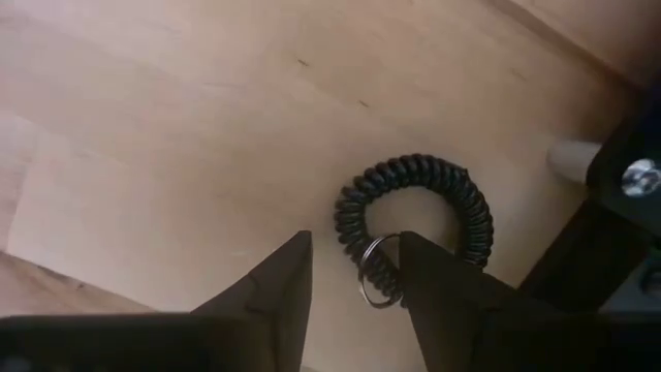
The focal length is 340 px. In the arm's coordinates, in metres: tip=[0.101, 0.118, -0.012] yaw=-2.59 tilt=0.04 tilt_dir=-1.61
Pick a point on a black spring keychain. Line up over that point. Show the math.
Black spring keychain: pixel (415, 224)
Going straight down, the gripper lands at: (359, 245)
Offset right in the picture ~ 0.018 m
Offset up in the picture ~ 0.006 m
Picture right, in the arm's axes = (cos(yaw), sin(yaw)) = (cos(-2.59), sin(-2.59)) = (-0.852, -0.524)
Picture up, in the arm's axes = (-sin(yaw), cos(yaw)) = (0.524, -0.852)
Move = offset right * picture right + offset up * picture up = 0.018 * (-0.852, -0.524) + 0.006 * (0.524, -0.852) = (-0.012, -0.015) m
Target = tip + move = (0.101, 0.118) + (-0.012, -0.015) = (0.089, 0.103) m
Length of the move = sqrt((-0.012)**2 + (-0.015)**2) = 0.019 m
Lined up already (within 0.02 m)? 0.019 < 0.02, so yes
